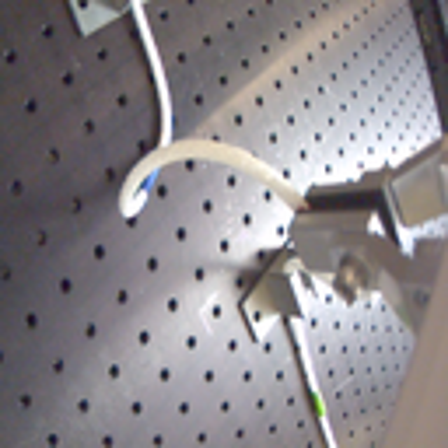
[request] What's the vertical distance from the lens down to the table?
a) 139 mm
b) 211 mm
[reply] b) 211 mm
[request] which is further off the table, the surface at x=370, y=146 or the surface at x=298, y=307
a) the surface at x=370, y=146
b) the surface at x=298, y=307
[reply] b) the surface at x=298, y=307
